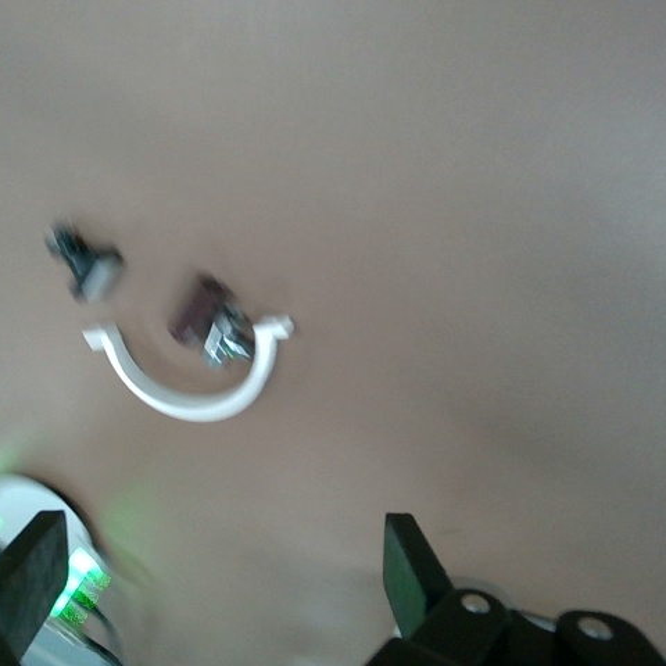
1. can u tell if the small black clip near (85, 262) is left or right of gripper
left
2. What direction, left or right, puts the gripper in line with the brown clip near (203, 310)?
left
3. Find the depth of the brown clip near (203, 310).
roughly 46.7 cm
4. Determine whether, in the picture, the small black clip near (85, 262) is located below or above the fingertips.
above
